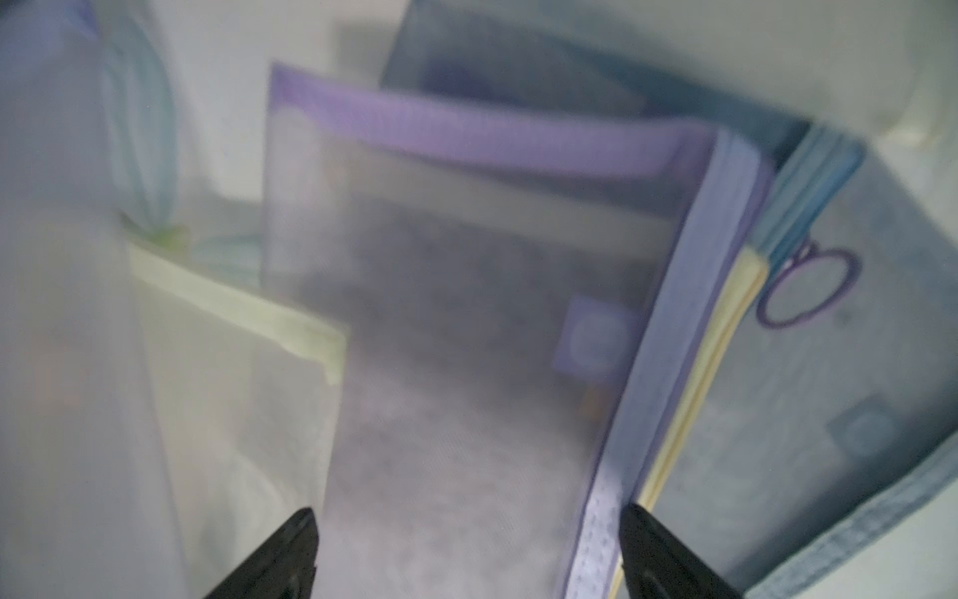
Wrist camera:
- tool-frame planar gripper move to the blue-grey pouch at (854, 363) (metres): 0.13 to the right, 0.03 up
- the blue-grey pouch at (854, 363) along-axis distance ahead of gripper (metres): 0.03
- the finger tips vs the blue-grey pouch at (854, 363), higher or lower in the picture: lower
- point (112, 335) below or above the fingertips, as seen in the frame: above
